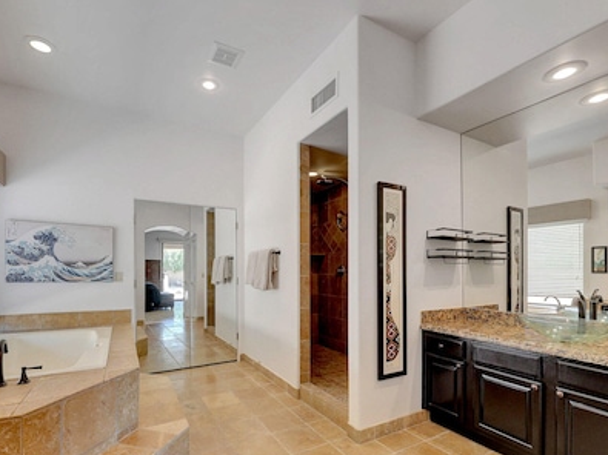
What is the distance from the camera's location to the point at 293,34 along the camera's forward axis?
8.95 ft

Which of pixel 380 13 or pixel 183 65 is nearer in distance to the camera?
pixel 380 13

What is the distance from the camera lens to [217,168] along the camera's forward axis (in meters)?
4.28

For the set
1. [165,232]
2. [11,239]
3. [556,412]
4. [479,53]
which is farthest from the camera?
[165,232]

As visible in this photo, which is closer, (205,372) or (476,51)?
(476,51)

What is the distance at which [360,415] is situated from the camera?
2.24 metres

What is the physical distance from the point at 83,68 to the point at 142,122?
87cm

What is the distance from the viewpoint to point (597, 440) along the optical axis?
1.71 metres

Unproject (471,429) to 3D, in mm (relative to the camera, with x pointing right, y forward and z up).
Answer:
(1202, 2258, -1490)

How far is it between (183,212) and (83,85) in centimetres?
167

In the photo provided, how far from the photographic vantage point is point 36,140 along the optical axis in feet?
10.8

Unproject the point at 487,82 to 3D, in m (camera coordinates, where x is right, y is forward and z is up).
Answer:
(1.16, 2.29, 0.90)

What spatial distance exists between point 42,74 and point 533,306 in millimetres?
4756

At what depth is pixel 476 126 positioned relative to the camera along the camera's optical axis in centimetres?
292

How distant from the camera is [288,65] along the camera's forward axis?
3097 mm

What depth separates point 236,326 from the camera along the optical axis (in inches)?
163

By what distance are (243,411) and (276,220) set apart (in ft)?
6.29

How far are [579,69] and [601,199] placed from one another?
795 mm

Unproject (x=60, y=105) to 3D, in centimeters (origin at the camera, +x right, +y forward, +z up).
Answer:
(-260, 346, 125)

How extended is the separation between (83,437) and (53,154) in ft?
9.85

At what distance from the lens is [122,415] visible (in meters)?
1.74

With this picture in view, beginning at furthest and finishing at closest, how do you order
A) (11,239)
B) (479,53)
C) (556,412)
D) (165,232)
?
1. (165,232)
2. (11,239)
3. (479,53)
4. (556,412)

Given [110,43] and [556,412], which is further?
[110,43]
